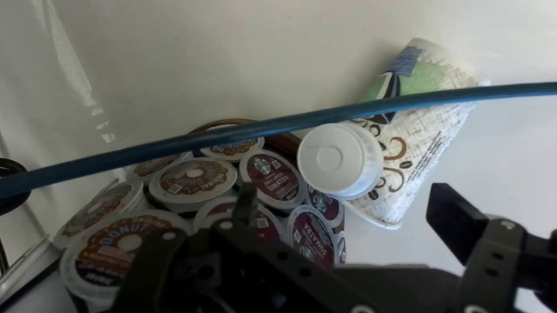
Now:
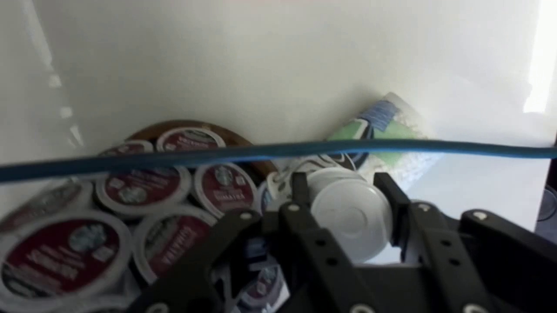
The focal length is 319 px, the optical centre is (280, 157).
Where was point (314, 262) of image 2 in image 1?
on the gripper
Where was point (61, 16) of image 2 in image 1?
[97, 43]
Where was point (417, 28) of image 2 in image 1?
out of view
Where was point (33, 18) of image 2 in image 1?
[73, 50]
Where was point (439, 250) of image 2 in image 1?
on the gripper
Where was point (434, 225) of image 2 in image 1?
on the gripper
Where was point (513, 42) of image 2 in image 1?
out of view
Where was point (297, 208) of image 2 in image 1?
on the gripper
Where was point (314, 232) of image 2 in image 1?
on the gripper
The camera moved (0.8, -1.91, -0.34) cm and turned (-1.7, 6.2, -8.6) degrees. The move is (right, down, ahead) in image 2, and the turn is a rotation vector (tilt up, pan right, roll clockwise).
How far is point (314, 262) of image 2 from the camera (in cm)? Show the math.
In image 1: it moves with the camera, so can't triangulate
Depth by eye ≈ 8.8 cm
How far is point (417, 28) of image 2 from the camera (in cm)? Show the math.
In image 1: out of view, so can't triangulate
Depth by eye ≈ 23.7 cm
